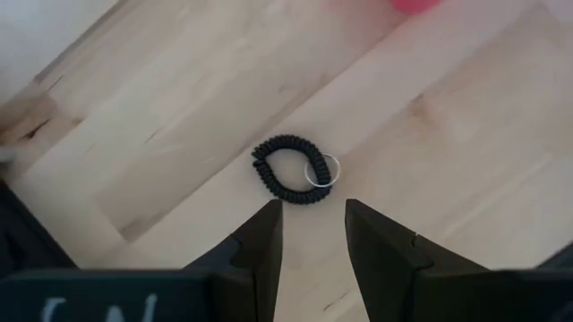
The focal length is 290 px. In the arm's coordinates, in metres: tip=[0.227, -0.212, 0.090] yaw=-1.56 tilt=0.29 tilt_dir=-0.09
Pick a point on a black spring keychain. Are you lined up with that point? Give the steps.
Black spring keychain: pixel (291, 142)
Where the gripper would land: (299, 181)
Gap right in the image ~ -0.006 m
Gap up in the image ~ 0.027 m
Image right, in the arm's axes = (cos(yaw), sin(yaw)) = (cos(-1.56), sin(-1.56)) = (0.011, -1.000)
Image up, in the arm's axes = (-sin(yaw), cos(yaw)) = (1.000, 0.011)
Move = gap right * image right + gap up * image up = -0.006 * (0.011, -1.000) + 0.027 * (1.000, 0.011) = (0.027, 0.006) m
New position = tip + move = (0.227, -0.212) + (0.027, 0.006) = (0.254, -0.206) m
Distance to move = sqrt(0.027**2 + 0.006**2) = 0.028 m
Lined up (within 0.02 m)? 0.028 >= 0.02, so no
